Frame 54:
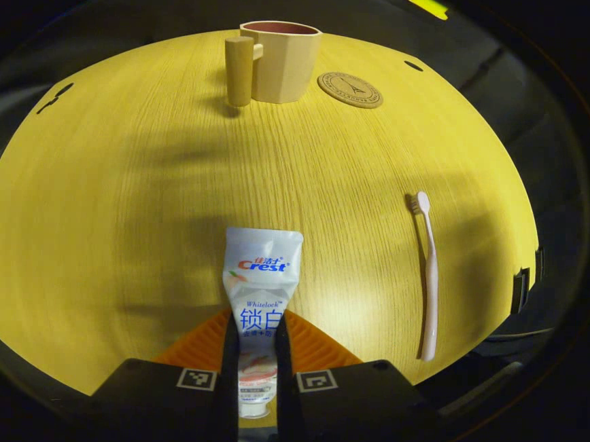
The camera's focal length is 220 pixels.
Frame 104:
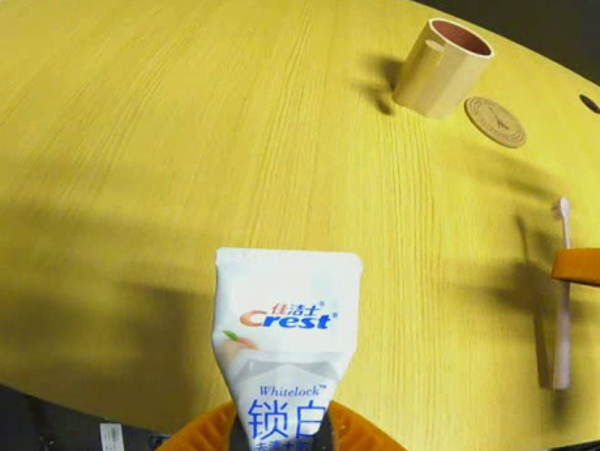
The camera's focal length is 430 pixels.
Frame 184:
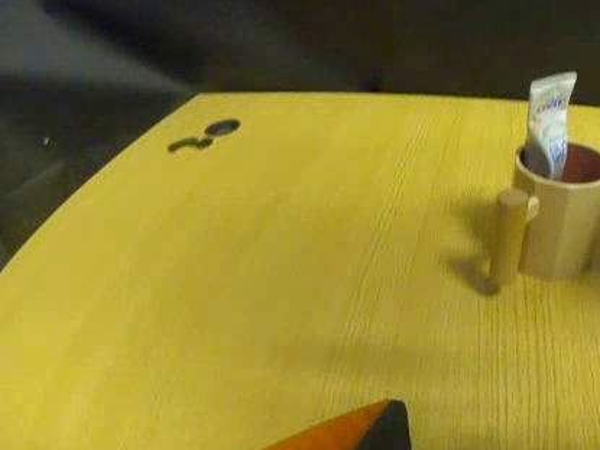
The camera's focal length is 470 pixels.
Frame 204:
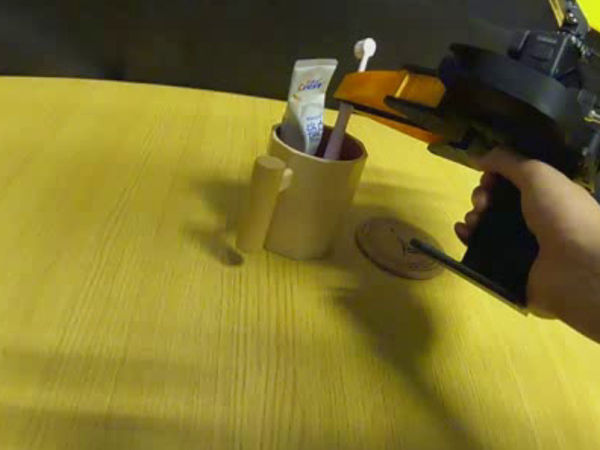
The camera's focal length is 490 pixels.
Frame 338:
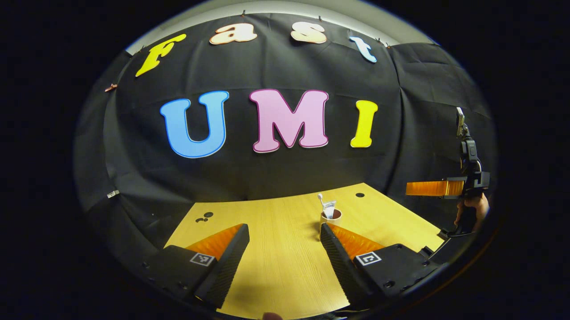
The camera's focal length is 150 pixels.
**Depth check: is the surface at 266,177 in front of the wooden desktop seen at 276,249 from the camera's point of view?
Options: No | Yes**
No

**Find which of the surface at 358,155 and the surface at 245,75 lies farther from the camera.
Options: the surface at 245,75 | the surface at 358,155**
the surface at 358,155

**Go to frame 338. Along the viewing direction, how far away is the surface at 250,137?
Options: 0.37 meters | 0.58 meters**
0.58 meters

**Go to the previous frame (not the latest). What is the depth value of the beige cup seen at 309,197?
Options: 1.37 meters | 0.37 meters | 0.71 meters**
0.37 meters

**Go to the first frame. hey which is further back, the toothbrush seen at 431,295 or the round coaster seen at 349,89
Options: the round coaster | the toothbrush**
the round coaster

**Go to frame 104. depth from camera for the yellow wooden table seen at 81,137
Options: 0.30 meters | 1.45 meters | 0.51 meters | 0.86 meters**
0.30 meters

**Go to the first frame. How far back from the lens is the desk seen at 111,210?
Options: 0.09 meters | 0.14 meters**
0.14 meters

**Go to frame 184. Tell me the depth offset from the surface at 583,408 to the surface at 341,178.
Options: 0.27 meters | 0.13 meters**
0.27 meters

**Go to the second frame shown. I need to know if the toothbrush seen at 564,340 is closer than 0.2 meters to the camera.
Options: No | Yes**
No

